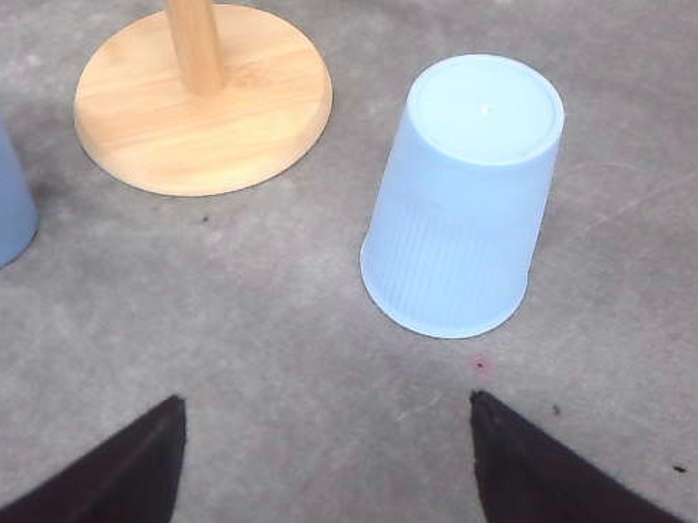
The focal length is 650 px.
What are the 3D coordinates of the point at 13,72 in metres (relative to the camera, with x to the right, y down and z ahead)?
(-0.209, -0.118, 0.399)

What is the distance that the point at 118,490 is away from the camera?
0.294ft

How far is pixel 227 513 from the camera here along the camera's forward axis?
0.263 meters

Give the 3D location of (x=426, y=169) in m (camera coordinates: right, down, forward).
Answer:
(0.029, -0.034, 0.241)

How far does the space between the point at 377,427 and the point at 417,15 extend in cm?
28.4

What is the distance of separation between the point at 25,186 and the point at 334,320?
168 mm

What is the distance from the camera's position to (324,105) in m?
0.377

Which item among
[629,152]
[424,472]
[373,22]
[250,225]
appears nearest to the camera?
[424,472]

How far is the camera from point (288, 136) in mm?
358

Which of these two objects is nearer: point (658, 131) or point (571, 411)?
point (571, 411)

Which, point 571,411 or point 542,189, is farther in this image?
point 571,411

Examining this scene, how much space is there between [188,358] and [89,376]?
0.045m

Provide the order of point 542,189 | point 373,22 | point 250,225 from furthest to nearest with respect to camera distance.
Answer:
point 373,22 > point 250,225 > point 542,189

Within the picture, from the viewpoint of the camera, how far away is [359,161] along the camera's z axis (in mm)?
367

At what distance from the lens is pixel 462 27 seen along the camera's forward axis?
430 mm

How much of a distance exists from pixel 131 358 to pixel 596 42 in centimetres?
34.4

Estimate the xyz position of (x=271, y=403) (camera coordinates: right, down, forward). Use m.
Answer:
(-0.035, 0.063, 0.289)

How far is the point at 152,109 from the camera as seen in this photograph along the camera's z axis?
14.30 inches

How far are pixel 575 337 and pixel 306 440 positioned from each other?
136 mm

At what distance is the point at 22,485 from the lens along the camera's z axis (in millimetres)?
267

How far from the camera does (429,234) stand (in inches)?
10.28

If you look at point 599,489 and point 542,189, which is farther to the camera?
point 542,189

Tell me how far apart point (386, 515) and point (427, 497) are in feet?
0.061
